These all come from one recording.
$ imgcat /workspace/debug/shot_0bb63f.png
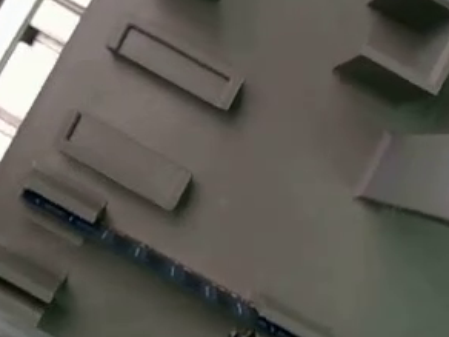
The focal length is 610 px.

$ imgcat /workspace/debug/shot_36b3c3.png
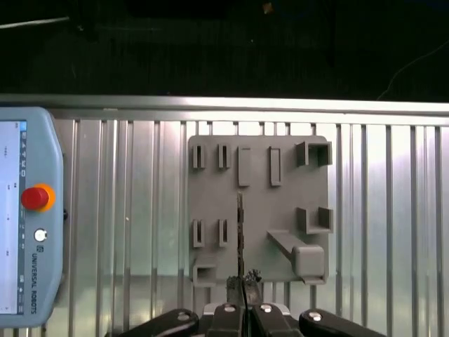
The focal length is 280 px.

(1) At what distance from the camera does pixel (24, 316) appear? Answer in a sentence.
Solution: The distance between the lens and pixel (24, 316) is 14.3 inches.
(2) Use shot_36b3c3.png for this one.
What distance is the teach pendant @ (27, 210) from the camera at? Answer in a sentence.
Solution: From where the picture was taken, the teach pendant @ (27, 210) is about 14.4 inches away.
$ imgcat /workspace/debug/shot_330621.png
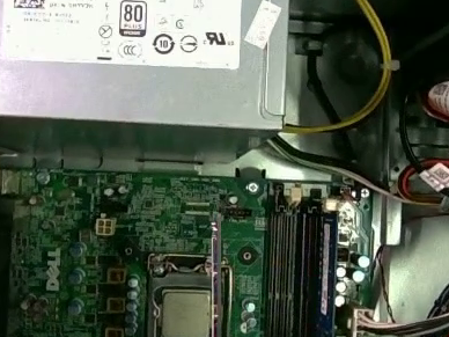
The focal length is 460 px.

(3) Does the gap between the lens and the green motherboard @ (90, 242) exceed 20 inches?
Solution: Nope.
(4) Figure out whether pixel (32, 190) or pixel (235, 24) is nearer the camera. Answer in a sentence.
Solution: From the camera's viewpoint, the closer of pixel (235, 24) and pixel (32, 190) is pixel (235, 24).
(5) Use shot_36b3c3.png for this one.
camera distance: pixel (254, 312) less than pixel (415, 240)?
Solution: Yep.
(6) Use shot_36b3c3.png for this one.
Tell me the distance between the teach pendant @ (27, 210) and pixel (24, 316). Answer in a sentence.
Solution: A straight line from the teach pendant @ (27, 210) to pixel (24, 316) would be 5.5 inches long.
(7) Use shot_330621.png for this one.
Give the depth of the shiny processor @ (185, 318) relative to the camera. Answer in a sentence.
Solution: The range from the camera to the shiny processor @ (185, 318) is 10.9 inches.
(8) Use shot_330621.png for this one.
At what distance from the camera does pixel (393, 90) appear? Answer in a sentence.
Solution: The estimated depth of pixel (393, 90) from the camera is 12.3 inches.
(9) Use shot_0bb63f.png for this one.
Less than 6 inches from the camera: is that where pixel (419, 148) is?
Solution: Nope.
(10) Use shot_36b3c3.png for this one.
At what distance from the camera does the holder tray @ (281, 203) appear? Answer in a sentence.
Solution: The depth at the holder tray @ (281, 203) is 16.2 inches.
